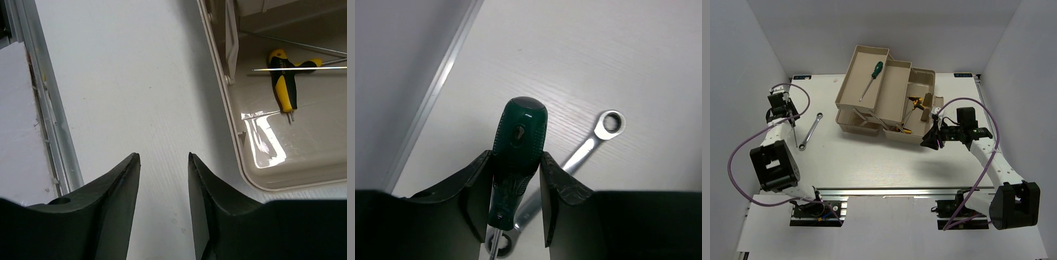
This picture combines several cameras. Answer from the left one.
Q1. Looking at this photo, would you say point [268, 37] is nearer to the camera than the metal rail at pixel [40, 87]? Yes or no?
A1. yes

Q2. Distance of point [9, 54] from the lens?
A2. 40.1 cm

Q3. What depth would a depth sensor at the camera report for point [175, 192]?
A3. 29.2 cm

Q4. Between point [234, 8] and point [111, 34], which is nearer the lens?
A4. point [234, 8]

